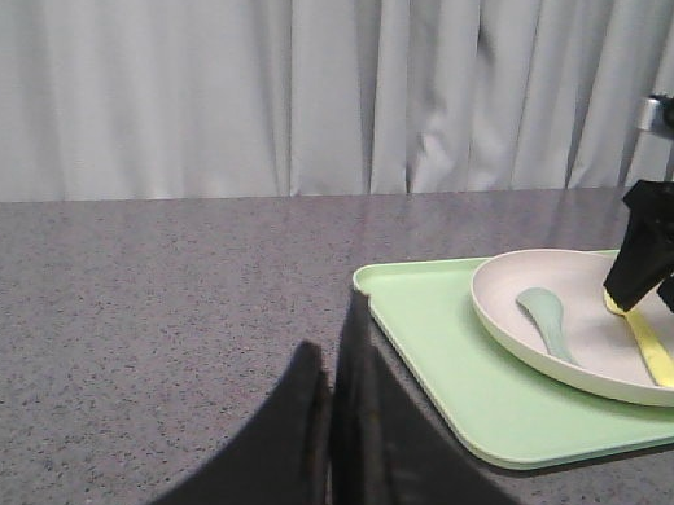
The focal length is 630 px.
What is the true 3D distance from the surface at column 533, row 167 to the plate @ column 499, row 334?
Roughly 51.2 cm
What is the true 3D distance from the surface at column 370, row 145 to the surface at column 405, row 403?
Roughly 75.8 cm
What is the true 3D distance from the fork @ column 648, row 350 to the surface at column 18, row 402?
Roughly 45.4 cm
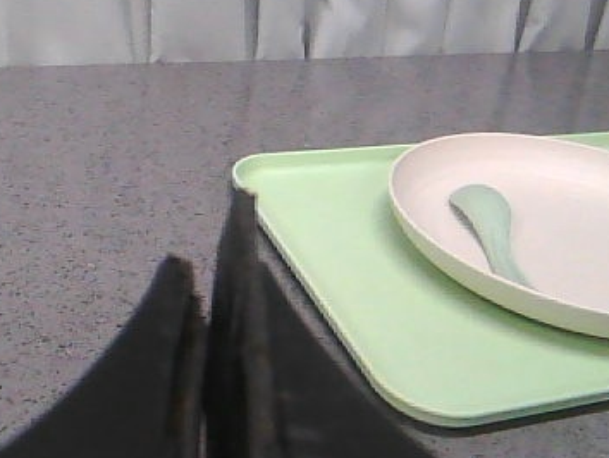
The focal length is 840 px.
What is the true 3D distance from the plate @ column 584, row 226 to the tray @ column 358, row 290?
Roughly 18.5 cm
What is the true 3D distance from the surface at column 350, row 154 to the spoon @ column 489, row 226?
Roughly 12.8 cm
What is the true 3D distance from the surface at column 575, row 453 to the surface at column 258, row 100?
Roughly 42.3 cm
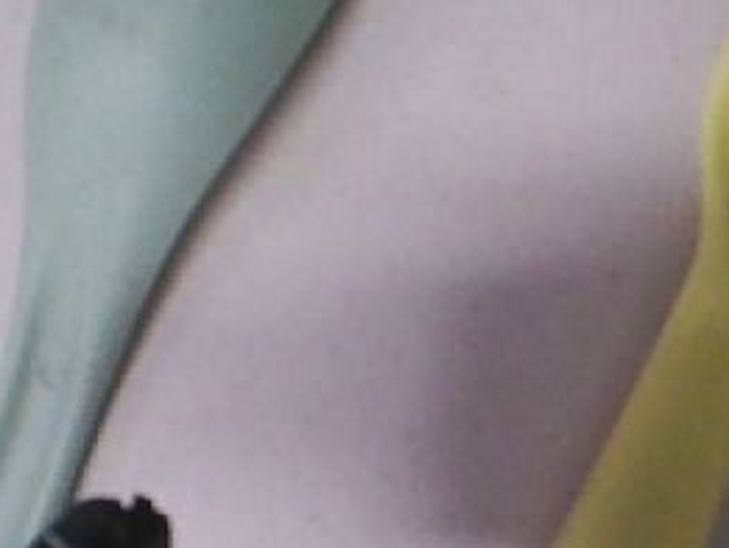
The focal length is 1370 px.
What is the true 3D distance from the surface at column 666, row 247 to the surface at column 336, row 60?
Roughly 4.6 cm
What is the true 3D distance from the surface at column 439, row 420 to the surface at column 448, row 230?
Roughly 2.4 cm
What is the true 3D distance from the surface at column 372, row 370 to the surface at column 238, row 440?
Roughly 2.0 cm
